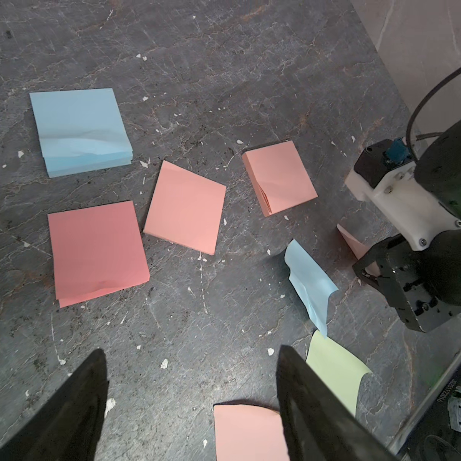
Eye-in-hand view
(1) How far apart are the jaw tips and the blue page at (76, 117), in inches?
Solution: 9.0 in, roughly.
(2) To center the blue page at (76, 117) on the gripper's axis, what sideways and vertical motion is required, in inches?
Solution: Go 4.3 in left and 2.3 in up.
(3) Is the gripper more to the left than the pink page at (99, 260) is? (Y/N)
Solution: N
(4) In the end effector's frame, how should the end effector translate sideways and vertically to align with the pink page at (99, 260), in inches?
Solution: Go 3.1 in left and 1.6 in down.
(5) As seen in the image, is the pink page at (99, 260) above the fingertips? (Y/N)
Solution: Y.
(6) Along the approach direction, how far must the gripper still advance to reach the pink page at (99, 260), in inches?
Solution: About 4.7 in along the axis.
